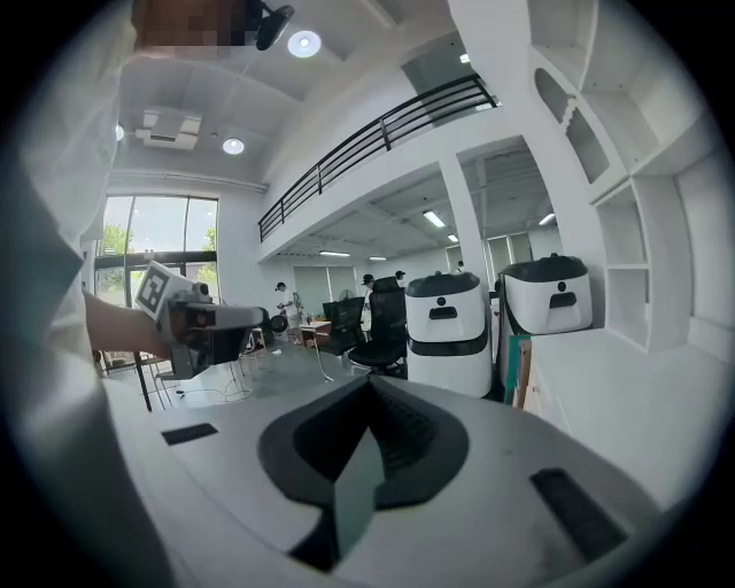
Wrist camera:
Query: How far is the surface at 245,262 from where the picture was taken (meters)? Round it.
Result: 4.37
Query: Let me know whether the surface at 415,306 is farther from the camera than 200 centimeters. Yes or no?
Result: no
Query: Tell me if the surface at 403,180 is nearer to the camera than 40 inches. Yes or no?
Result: no
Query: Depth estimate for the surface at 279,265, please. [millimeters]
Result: 5243
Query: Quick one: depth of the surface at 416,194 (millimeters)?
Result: 2867
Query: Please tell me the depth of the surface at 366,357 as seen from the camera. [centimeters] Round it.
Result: 152
